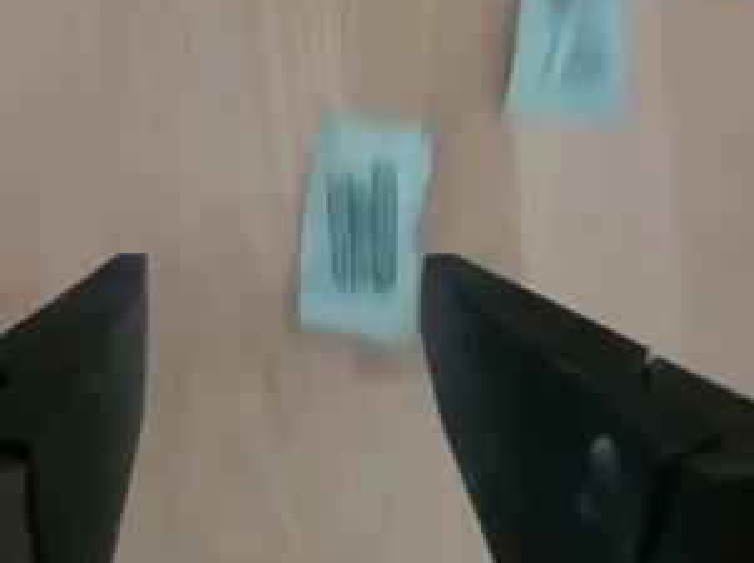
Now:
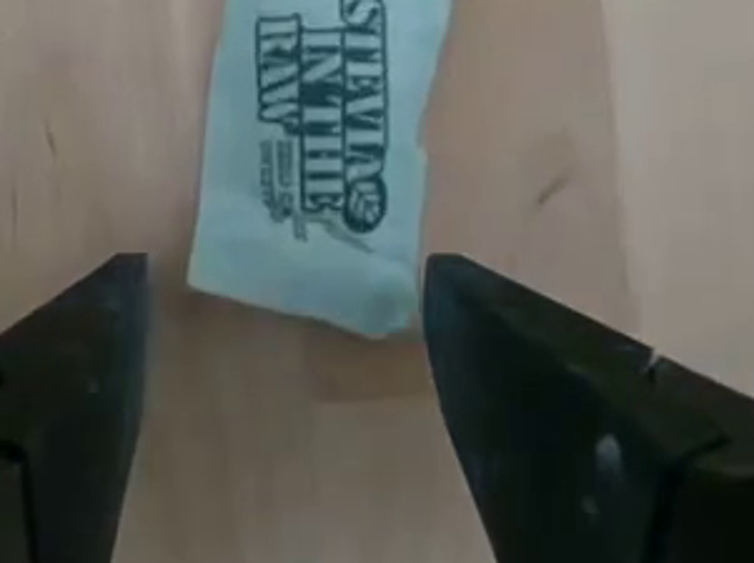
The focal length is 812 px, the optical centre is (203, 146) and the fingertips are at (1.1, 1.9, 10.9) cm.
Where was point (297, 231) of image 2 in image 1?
[351, 288]
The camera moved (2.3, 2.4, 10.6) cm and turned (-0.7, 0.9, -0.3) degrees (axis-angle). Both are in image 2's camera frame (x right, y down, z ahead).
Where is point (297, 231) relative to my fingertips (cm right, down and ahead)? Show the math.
Same point in image 1: (351, 288)
Lens distortion: small
Without the rotation = (351, 288) rotated by (0.7, -0.9, 0.3) degrees = (337, 278)
Parallax in y = 278 - 231 = 47 px
Pixels from centre = 278 - 146 = 132 px
Depth = (focal length × move down - pixels from centre × move ahead) / parallax = (812 × 2.4 - 132 × 10.6) / 47 = (1948.8 - 1399.2) / 47 = 549.6 / 47 = 11.7 cm
Right of the camera = (x - centre x) × depth / focal length = (297 - 203) × 11.7 / 812 = 1.4 cm
Down from the camera = (y - centre y) × depth / focal length = (231 - 146) × 11.7 / 812 = 1.2 cm
Offset = (right, down, depth) - fingertips = (1.4, 1.2, 11.7) - (1.1, 1.9, 10.9) = (0.3, -0.7, 0.8) cm
Would the fingertips close on that exact spot? maybe
